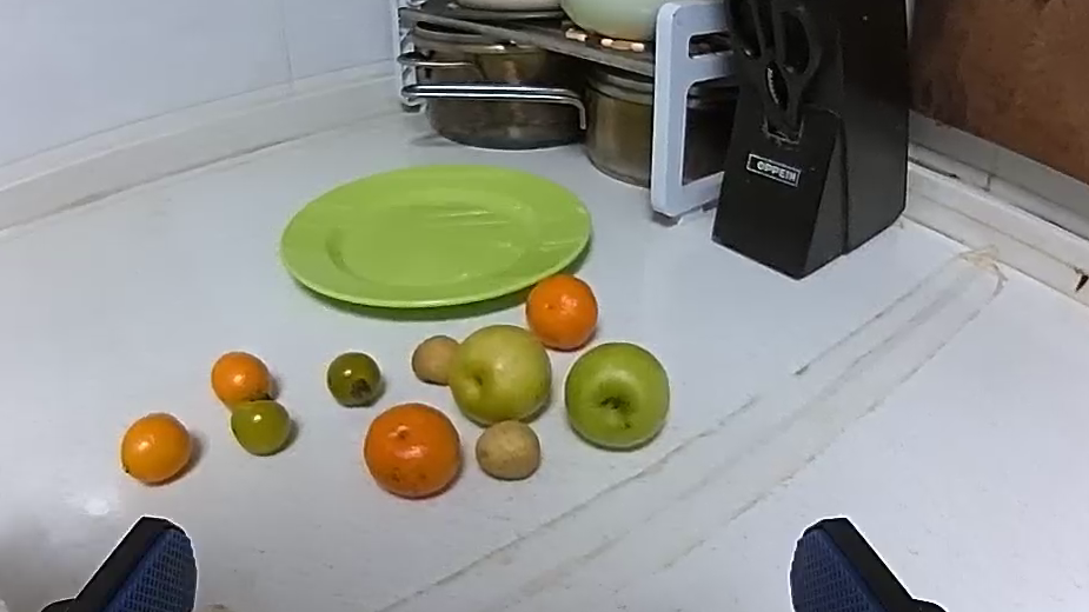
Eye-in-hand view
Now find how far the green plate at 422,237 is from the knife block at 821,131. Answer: ~29.2 cm
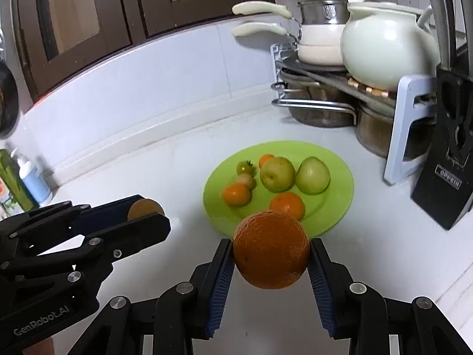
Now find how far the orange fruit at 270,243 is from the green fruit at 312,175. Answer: ~21.5 cm
